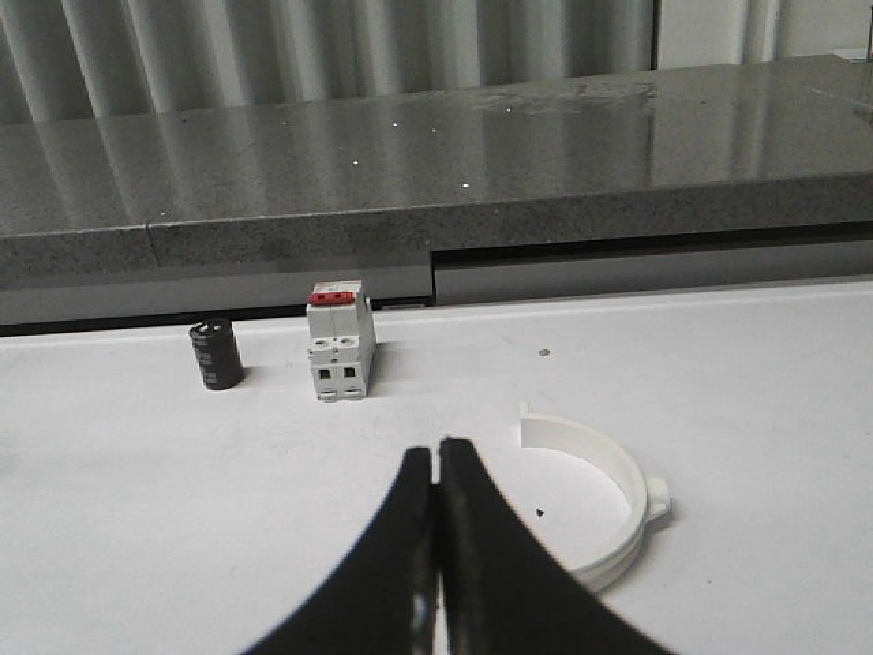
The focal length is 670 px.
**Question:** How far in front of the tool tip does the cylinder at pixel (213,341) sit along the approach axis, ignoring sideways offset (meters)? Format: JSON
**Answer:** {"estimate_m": 0.349}

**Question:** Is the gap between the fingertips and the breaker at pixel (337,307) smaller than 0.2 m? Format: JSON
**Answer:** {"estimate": false}

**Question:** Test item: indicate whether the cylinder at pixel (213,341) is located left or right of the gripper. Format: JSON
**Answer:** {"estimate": "left"}

